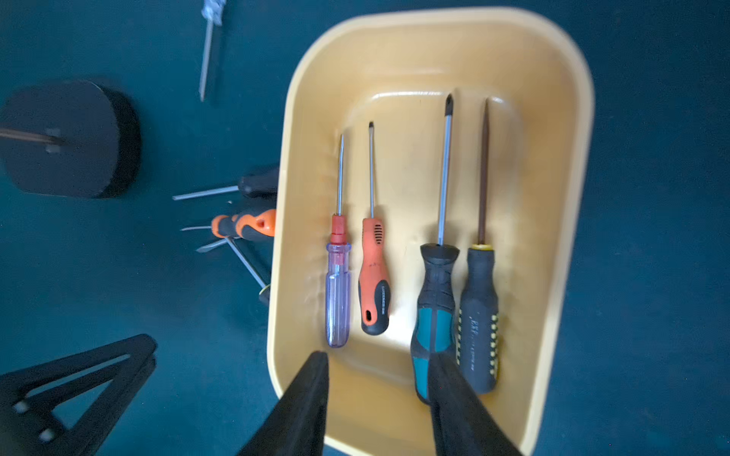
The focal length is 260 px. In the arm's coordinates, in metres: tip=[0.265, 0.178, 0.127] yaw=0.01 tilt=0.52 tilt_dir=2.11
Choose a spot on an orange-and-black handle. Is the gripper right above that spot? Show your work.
Orange-and-black handle: pixel (373, 282)
Spot straight below the gripper: (414, 287)
Gap right in the picture ≈ -0.028 m
Gap up in the picture ≈ 0.007 m
Picture right, in the arm's axes = (cos(yaw), sin(yaw)) = (cos(0.01), sin(0.01)) = (1.000, 0.010)
Picture up, in the arm's axes = (-sin(yaw), cos(yaw)) = (-0.010, 1.000)
Move = gap right × picture right + gap up × picture up = -0.028 × (1.000, 0.010) + 0.007 × (-0.010, 1.000) = (-0.028, 0.007) m
Goal = tip + move = (0.265, 0.178) + (-0.028, 0.007) = (0.237, 0.185) m
Length of the move = √((-0.028)² + 0.007²) = 0.029 m
Lined up (within 0.02 m)? 0.029 ≥ 0.02, so no
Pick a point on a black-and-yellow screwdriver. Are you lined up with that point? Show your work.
Black-and-yellow screwdriver: pixel (480, 306)
Spot straight below the gripper: (414, 287)
Gap right in the picture ≈ 0.048 m
Gap up in the picture ≈ -0.002 m
Picture right, in the arm's axes = (cos(yaw), sin(yaw)) = (cos(0.01), sin(0.01)) = (1.000, 0.010)
Picture up, in the arm's axes = (-sin(yaw), cos(yaw)) = (-0.010, 1.000)
Move = gap right × picture right + gap up × picture up = 0.048 × (1.000, 0.010) + (-0.002) × (-0.010, 1.000) = (0.048, -0.002) m
Goal = tip + move = (0.265, 0.178) + (0.048, -0.002) = (0.313, 0.176) m
Length of the move = √(0.048² + (-0.002)²) = 0.048 m
Lined up (within 0.02 m)? 0.048 ≥ 0.02, so no
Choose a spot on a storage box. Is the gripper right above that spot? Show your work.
Storage box: pixel (381, 70)
Spot straight below the gripper: (414, 287)
Gap right in the picture ≈ -0.022 m
Gap up in the picture ≈ 0.155 m
Picture right, in the arm's axes = (cos(yaw), sin(yaw)) = (cos(0.01), sin(0.01)) = (1.000, 0.010)
Picture up, in the arm's axes = (-sin(yaw), cos(yaw)) = (-0.010, 1.000)
Move = gap right × picture right + gap up × picture up = -0.022 × (1.000, 0.010) + 0.155 × (-0.010, 1.000) = (-0.024, 0.155) m
Goal = tip + move = (0.265, 0.178) + (-0.024, 0.155) = (0.241, 0.333) m
Length of the move = √((-0.024)² + 0.155²) = 0.157 m
Lined up (within 0.02 m)? 0.157 ≥ 0.02, so no
